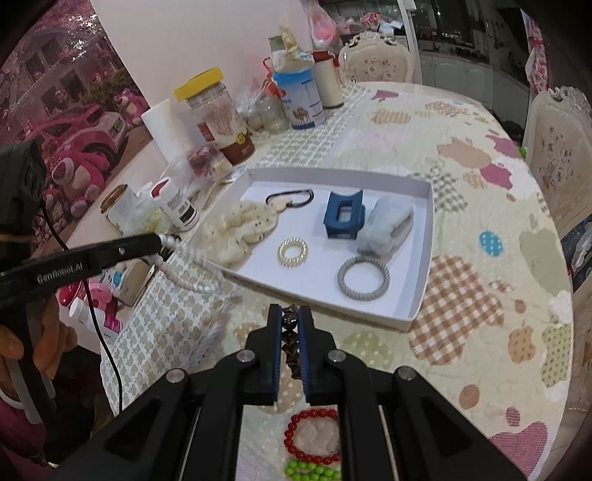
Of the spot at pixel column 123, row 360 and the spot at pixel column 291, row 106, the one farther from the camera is the spot at pixel column 291, row 106.
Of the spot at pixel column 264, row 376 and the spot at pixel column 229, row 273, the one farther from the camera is the spot at pixel column 229, row 273.
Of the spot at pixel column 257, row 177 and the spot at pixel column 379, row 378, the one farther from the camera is the spot at pixel column 257, row 177.
